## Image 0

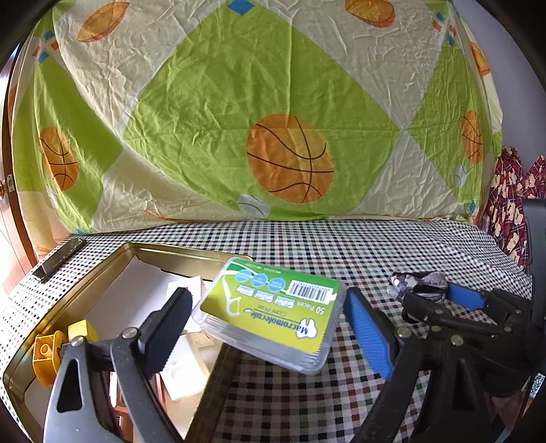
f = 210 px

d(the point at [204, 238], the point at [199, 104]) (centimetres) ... 23
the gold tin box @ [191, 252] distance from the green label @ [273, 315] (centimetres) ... 17
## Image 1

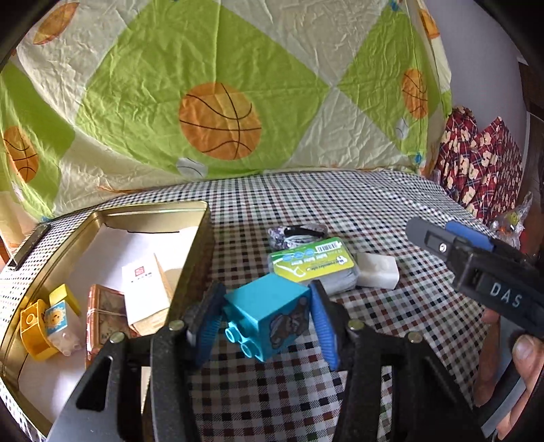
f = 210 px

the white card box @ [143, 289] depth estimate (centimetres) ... 15
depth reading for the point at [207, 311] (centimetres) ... 9
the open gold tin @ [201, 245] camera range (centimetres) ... 19
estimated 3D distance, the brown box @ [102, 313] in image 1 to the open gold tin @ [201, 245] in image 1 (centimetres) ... 11
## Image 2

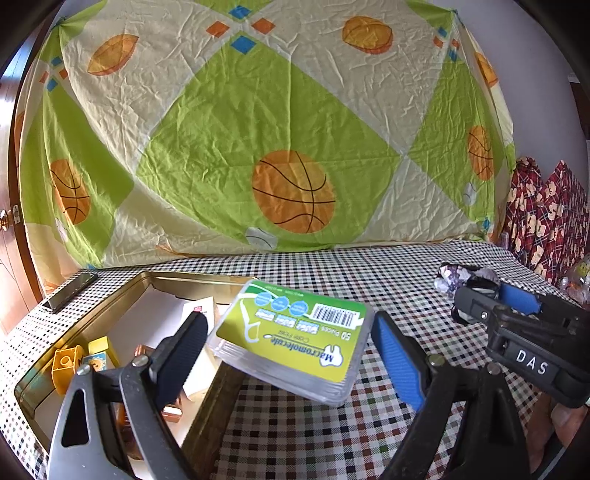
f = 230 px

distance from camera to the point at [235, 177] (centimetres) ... 37
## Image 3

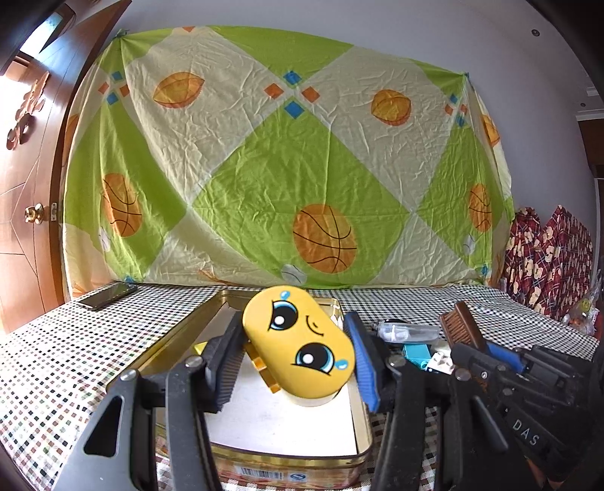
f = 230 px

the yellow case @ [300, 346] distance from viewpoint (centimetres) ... 9
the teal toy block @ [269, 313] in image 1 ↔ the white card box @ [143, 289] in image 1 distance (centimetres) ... 12
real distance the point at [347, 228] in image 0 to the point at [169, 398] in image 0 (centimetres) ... 40
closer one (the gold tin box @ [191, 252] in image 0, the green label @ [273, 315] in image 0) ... green label
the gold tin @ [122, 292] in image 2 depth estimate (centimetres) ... 24
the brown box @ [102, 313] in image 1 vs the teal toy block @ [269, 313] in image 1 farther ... brown box
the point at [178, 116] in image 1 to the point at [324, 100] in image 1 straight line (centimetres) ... 29
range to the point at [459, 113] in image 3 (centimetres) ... 51
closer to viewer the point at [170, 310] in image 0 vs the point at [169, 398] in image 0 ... point at [170, 310] in image 0
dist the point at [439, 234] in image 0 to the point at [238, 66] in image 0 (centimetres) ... 53
